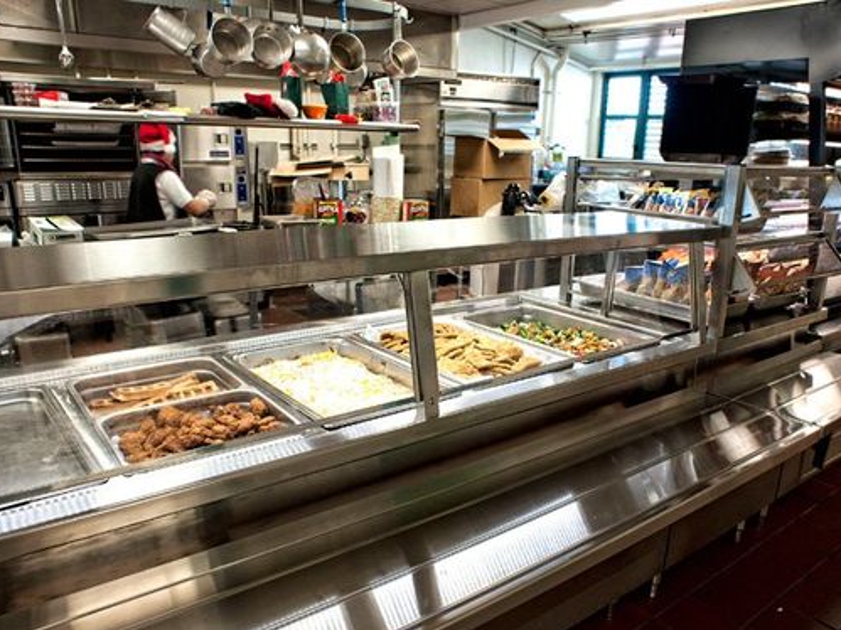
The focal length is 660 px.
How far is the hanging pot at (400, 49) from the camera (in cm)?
330.0
